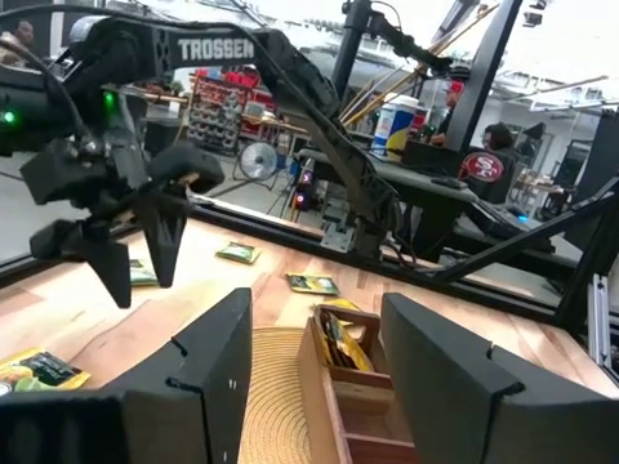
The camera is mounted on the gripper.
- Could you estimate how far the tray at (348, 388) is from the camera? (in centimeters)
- 34 cm
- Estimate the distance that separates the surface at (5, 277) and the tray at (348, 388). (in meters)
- 0.36 m
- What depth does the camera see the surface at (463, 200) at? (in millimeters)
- 966 mm
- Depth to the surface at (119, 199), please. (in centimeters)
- 34 cm
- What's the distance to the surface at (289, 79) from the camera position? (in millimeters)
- 543 mm
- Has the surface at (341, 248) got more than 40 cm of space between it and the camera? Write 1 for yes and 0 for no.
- 1
